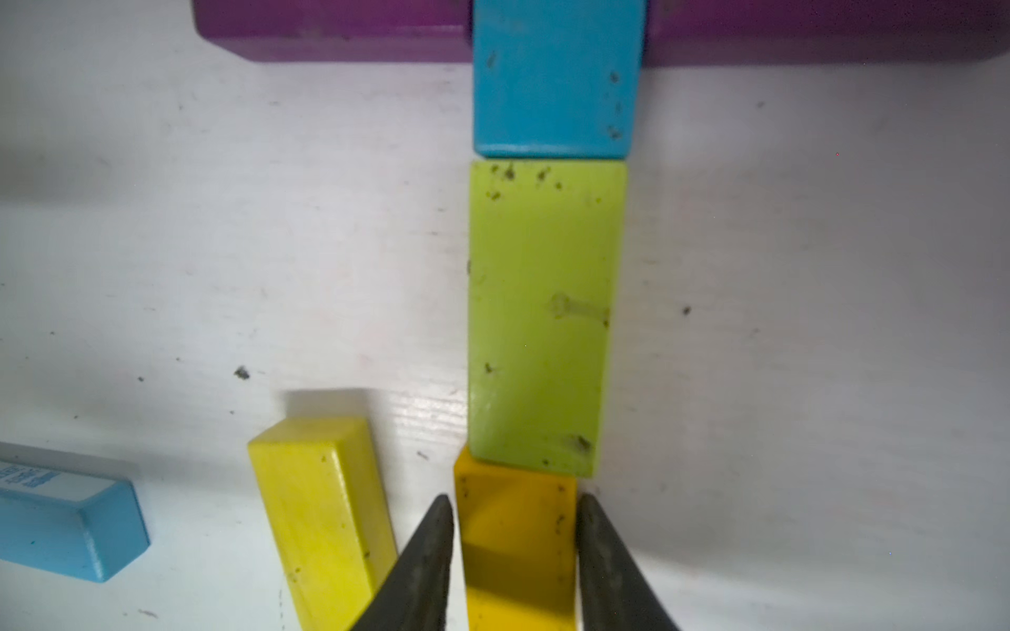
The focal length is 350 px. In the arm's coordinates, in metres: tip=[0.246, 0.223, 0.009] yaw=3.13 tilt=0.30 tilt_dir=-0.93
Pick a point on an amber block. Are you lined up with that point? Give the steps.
Amber block: pixel (517, 558)
Where the gripper would land: (508, 515)
Gap right in the picture ≈ 0.004 m
Gap up in the picture ≈ -0.002 m
Picture right, in the arm's axes = (cos(yaw), sin(yaw)) = (cos(3.13), sin(3.13)) = (-1.000, 0.012)
Picture up, in the arm's axes = (-sin(yaw), cos(yaw)) = (-0.012, -1.000)
Move = gap right × picture right + gap up × picture up = 0.004 × (-1.000, 0.012) + (-0.002) × (-0.012, -1.000) = (-0.004, 0.002) m
New position = tip + move = (0.246, 0.223) + (-0.004, 0.002) = (0.242, 0.225) m
Length of the move = √((-0.004)² + 0.002²) = 0.004 m
Lined up (within 0.02 m)? 0.004 < 0.02, so yes
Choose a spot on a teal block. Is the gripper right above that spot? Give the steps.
Teal block: pixel (552, 82)
Where the gripper would land: (508, 515)
Gap right in the picture ≈ 0.009 m
Gap up in the picture ≈ 0.093 m
Picture right, in the arm's axes = (cos(yaw), sin(yaw)) = (cos(3.13), sin(3.13)) = (-1.000, 0.012)
Picture up, in the arm's axes = (-sin(yaw), cos(yaw)) = (-0.012, -1.000)
Move = gap right × picture right + gap up × picture up = 0.009 × (-1.000, 0.012) + 0.093 × (-0.012, -1.000) = (-0.010, -0.093) m
New position = tip + move = (0.246, 0.223) + (-0.010, -0.093) = (0.236, 0.130) m
Length of the move = √((-0.010)² + (-0.093)²) = 0.094 m
Lined up (within 0.02 m)? 0.094 ≥ 0.02, so no
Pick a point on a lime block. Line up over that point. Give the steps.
Lime block: pixel (542, 316)
Where the gripper would land: (508, 515)
Gap right in the picture ≈ 0.008 m
Gap up in the picture ≈ 0.054 m
Picture right, in the arm's axes = (cos(yaw), sin(yaw)) = (cos(3.13), sin(3.13)) = (-1.000, 0.012)
Picture up, in the arm's axes = (-sin(yaw), cos(yaw)) = (-0.012, -1.000)
Move = gap right × picture right + gap up × picture up = 0.008 × (-1.000, 0.012) + 0.054 × (-0.012, -1.000) = (-0.009, -0.054) m
New position = tip + move = (0.246, 0.223) + (-0.009, -0.054) = (0.237, 0.169) m
Length of the move = √((-0.009)² + (-0.054)²) = 0.055 m
Lined up to begin with (within 0.02 m)? 0.055 ≥ 0.02, so no
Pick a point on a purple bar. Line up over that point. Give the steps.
Purple bar: pixel (329, 27)
Where the gripper would land: (508, 515)
Gap right in the picture ≈ -0.034 m
Gap up in the picture ≈ 0.106 m
Picture right, in the arm's axes = (cos(yaw), sin(yaw)) = (cos(3.13), sin(3.13)) = (-1.000, 0.012)
Picture up, in the arm's axes = (-sin(yaw), cos(yaw)) = (-0.012, -1.000)
Move = gap right × picture right + gap up × picture up = -0.034 × (-1.000, 0.012) + 0.106 × (-0.012, -1.000) = (0.033, -0.106) m
New position = tip + move = (0.246, 0.223) + (0.033, -0.106) = (0.279, 0.117) m
Length of the move = √(0.033² + (-0.106)²) = 0.111 m
Lined up to begin with (within 0.02 m)? 0.111 ≥ 0.02, so no
